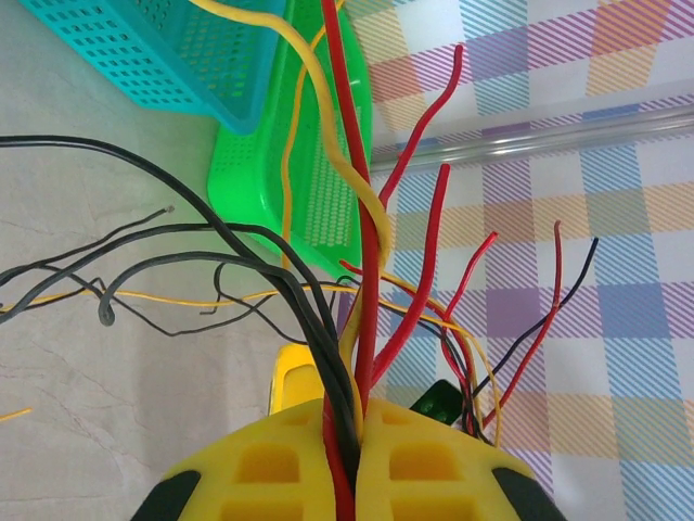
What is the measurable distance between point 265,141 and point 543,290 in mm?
559

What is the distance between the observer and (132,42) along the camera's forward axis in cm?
28.6

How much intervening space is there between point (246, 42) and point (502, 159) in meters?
0.603

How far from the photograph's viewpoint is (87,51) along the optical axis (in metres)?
0.318

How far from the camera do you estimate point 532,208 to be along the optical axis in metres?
0.789

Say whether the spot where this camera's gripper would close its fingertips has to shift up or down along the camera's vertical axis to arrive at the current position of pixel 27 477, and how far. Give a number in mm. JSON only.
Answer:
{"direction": "down", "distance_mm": 109}

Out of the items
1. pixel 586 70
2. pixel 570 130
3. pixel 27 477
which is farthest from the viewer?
pixel 570 130

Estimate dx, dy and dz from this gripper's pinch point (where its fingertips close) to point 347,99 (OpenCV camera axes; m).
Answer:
(0.001, -0.073, 0.007)

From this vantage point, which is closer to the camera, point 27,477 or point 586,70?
point 27,477

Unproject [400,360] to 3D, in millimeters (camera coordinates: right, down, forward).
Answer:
(109, 180, 776)

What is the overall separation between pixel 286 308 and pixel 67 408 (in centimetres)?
32.3

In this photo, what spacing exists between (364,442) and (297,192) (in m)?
0.588

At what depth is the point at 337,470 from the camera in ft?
0.225

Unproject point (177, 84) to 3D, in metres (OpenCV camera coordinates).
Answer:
(-0.114, -0.124, 0.296)

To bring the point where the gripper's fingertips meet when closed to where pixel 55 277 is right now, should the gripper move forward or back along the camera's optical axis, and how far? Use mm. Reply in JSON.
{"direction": "forward", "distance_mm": 205}

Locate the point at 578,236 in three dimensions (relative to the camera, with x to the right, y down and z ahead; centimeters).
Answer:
(41.6, -4.5, 74.0)

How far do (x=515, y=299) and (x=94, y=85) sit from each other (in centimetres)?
67.6

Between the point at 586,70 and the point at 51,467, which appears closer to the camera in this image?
the point at 51,467

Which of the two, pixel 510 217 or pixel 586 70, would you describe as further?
pixel 510 217

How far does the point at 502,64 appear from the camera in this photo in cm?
68.0

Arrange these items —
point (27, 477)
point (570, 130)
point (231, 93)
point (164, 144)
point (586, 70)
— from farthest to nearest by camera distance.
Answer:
point (570, 130) > point (586, 70) > point (164, 144) > point (231, 93) > point (27, 477)

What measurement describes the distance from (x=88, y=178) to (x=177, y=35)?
0.595ft

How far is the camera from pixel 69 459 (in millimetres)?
309

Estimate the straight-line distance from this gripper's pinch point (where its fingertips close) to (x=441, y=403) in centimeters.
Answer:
18.7

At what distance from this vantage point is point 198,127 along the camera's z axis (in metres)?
0.456

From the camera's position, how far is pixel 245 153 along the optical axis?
16.69 inches

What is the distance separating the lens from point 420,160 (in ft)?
2.935
